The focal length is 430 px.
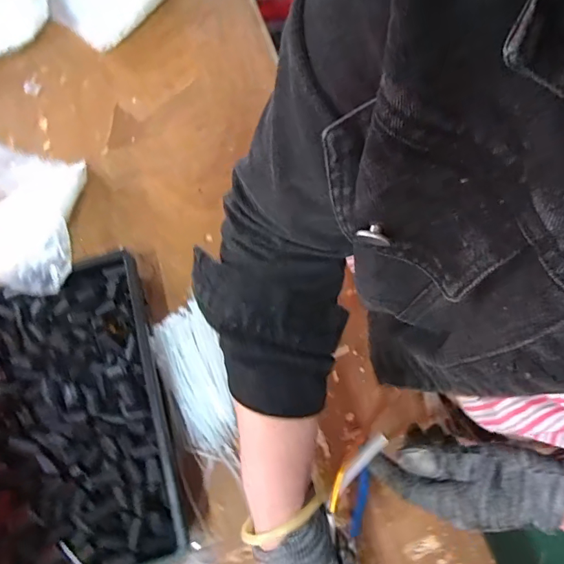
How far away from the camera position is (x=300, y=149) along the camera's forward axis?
0.760 ft

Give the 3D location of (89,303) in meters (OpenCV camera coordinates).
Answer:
(-0.245, 0.028, 0.559)

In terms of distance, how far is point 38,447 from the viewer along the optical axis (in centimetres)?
49.5

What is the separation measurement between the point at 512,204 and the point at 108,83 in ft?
2.328

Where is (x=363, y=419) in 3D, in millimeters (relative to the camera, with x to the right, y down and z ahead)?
(105, 177, 545)

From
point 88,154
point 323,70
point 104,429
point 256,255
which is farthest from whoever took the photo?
point 88,154

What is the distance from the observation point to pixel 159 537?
0.476 meters

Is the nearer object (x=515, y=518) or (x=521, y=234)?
(x=521, y=234)

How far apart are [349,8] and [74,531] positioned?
546 millimetres

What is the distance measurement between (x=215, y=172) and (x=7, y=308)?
13.04 inches

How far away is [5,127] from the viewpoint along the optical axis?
71.4 cm

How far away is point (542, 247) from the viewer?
0.156 m

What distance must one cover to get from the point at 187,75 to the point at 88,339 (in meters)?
0.439

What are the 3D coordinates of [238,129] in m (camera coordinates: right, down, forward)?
(-0.066, -0.233, 0.671)

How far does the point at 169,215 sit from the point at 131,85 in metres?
0.233

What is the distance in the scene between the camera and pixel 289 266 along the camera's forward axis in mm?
293

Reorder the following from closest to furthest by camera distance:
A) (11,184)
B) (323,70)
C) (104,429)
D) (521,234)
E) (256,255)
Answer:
(521,234) < (323,70) < (256,255) < (104,429) < (11,184)

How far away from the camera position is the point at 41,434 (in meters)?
0.499

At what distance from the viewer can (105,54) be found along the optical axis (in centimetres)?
71.1

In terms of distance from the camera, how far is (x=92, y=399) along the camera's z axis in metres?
0.517

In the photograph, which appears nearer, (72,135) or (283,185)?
(283,185)

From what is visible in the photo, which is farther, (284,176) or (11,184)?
(11,184)

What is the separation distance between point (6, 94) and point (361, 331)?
2.241ft
